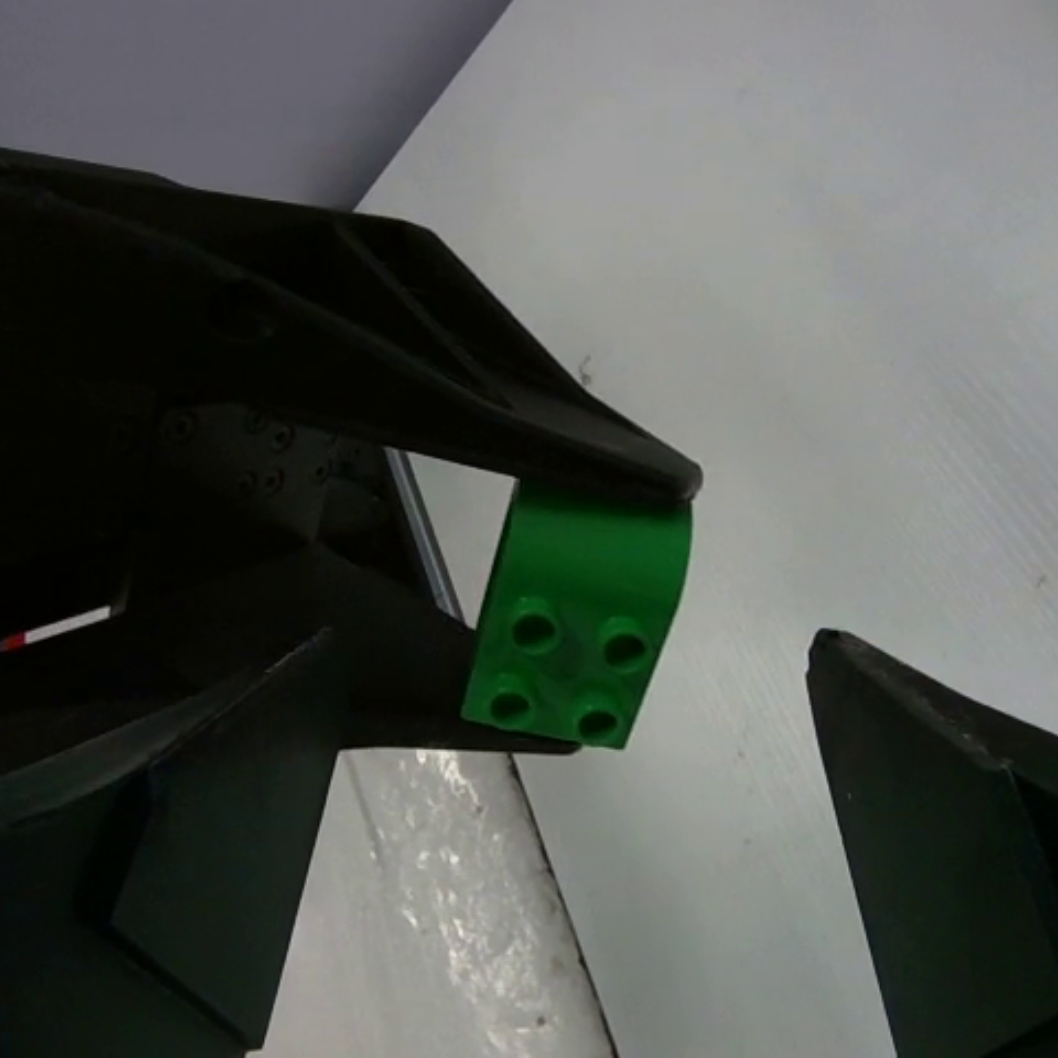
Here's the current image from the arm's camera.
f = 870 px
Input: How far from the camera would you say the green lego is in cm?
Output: 14.5 centimetres
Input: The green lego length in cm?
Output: 4.4 centimetres
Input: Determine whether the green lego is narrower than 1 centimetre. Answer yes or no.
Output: no
